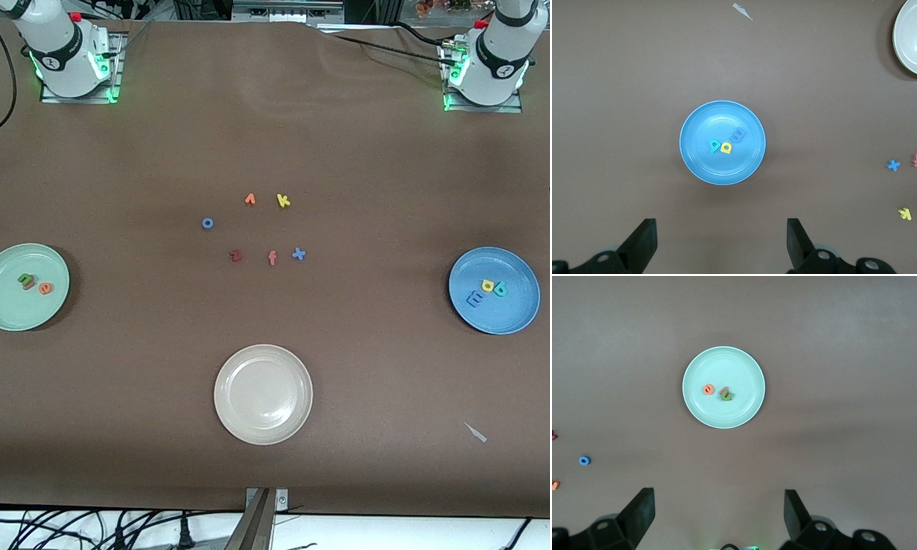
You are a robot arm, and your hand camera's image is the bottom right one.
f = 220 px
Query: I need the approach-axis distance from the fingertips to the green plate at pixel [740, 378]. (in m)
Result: 0.394 m
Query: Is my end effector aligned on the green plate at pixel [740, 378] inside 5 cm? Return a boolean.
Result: False
